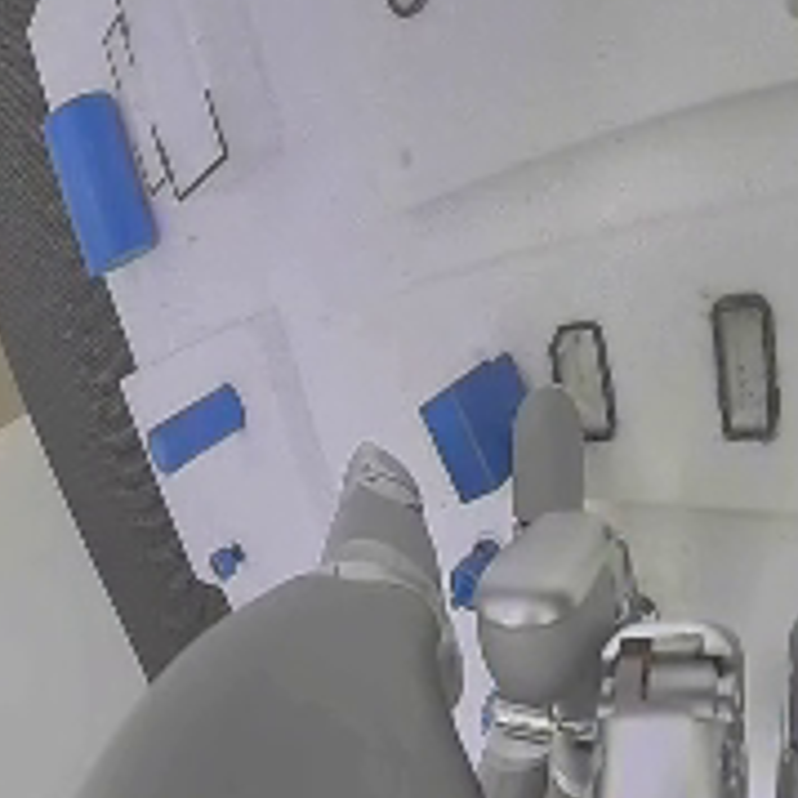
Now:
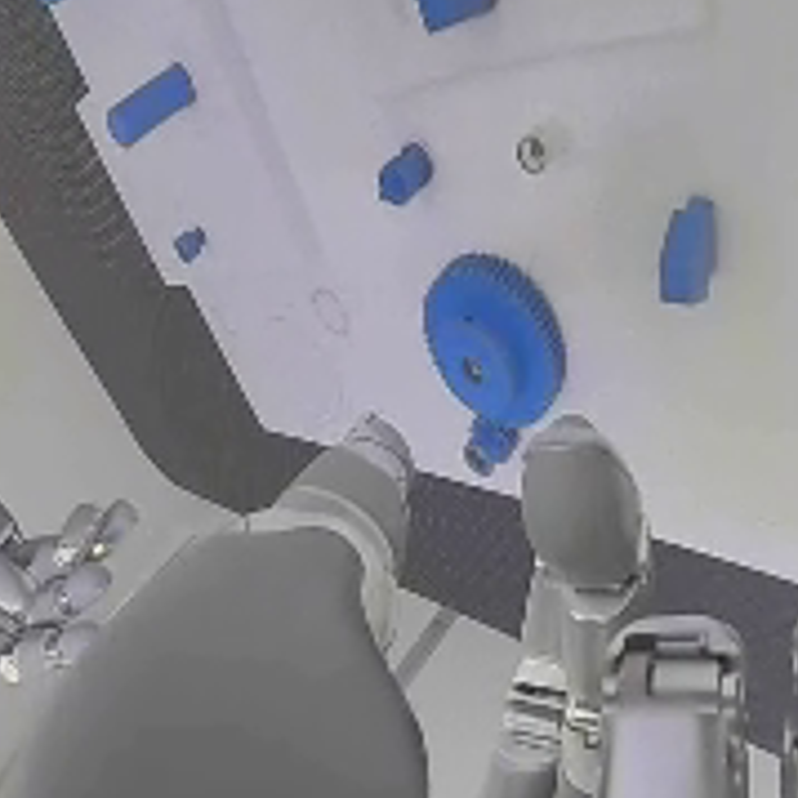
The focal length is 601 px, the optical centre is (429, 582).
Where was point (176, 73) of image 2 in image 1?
[227, 396]
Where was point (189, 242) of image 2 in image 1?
[225, 559]
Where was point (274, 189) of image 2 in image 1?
[325, 546]
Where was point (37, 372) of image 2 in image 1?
[61, 575]
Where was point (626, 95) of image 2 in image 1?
[757, 565]
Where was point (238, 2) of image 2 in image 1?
[302, 340]
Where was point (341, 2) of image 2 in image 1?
[423, 380]
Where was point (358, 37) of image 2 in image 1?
hidden
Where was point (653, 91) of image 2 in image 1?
[789, 566]
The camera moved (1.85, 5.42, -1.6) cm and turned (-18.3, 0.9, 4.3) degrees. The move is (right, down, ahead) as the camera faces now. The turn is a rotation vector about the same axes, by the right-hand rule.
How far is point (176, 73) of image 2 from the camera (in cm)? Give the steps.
Match in image 1: (227, 396)
Lens distortion: too large to triangulate
Depth ≈ 19.8 cm
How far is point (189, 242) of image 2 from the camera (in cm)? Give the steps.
Match in image 1: (225, 559)
Lens distortion: too large to triangulate
Depth ≈ 26.8 cm
